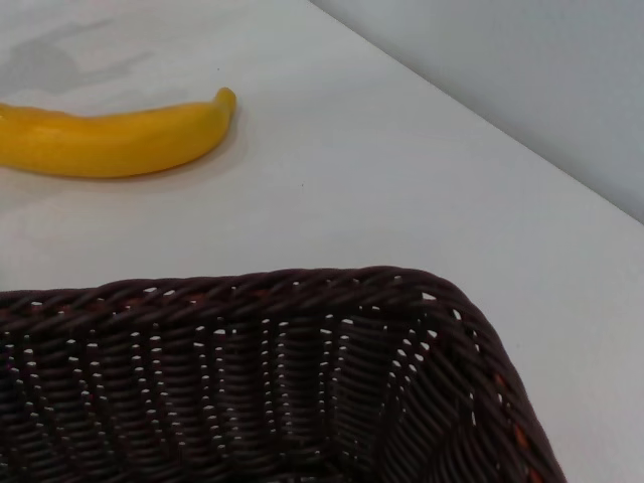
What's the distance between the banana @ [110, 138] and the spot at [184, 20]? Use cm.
The distance is about 21.9 centimetres.
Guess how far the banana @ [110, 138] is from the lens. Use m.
I'd say 0.394 metres.
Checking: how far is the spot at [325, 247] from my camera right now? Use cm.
Its depth is about 37.8 centimetres.
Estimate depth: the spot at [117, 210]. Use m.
Depth: 0.393 metres.
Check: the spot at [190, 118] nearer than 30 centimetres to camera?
no
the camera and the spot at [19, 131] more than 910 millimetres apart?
no
